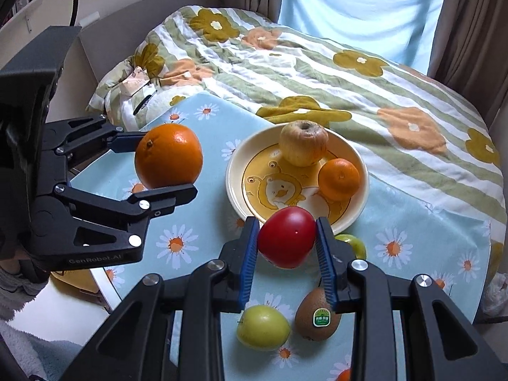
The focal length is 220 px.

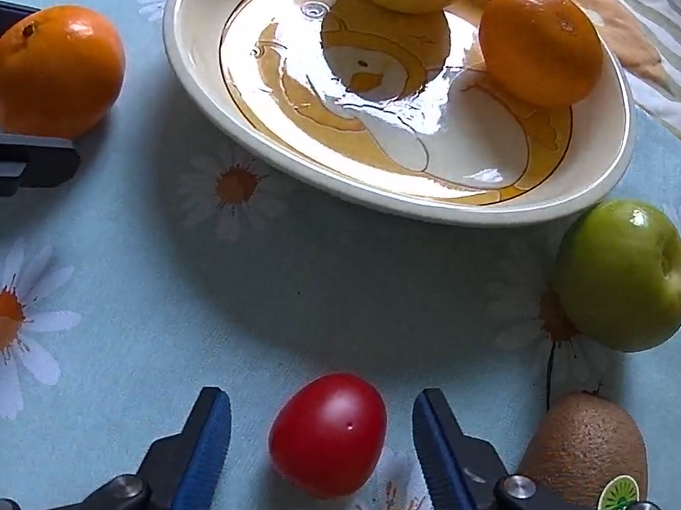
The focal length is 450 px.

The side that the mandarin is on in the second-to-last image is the left.
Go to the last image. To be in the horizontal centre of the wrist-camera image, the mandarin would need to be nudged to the left.
